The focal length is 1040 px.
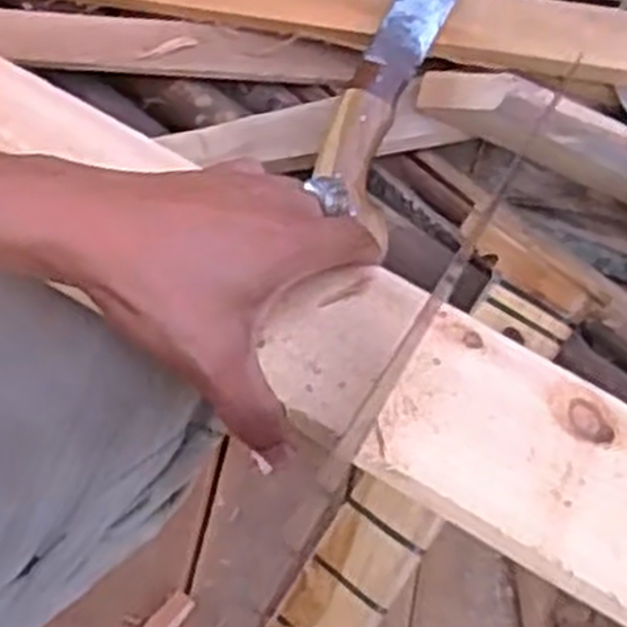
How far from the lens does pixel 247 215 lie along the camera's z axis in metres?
0.404

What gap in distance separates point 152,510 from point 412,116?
34.9cm

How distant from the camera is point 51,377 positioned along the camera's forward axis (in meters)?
0.417

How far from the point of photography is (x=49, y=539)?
0.424 meters

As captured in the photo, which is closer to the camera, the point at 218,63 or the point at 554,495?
the point at 554,495

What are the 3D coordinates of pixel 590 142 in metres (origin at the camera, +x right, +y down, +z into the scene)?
(0.178, -0.110, 0.665)

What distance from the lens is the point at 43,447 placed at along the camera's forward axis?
41.7cm

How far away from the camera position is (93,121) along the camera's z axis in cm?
47.4

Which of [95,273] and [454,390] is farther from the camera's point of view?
[454,390]

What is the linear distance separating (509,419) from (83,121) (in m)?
0.231

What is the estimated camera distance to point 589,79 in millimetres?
681

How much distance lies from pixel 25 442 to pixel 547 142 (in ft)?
1.322

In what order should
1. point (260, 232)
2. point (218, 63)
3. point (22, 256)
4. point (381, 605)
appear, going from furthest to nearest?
point (218, 63) → point (381, 605) → point (260, 232) → point (22, 256)

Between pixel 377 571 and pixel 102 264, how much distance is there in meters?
0.325

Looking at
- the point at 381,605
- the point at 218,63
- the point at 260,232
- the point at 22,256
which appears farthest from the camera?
the point at 218,63

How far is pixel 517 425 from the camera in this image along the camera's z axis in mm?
427

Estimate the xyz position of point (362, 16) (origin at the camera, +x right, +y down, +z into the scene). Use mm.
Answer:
(34, -205, 707)

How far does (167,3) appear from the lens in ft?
2.417

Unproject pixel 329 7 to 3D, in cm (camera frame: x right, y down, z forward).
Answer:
(1.2, -21.4, 71.4)

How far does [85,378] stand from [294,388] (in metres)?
0.085

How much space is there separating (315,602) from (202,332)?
0.986 feet

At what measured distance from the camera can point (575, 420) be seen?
0.437 meters

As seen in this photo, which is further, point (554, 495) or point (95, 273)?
point (554, 495)
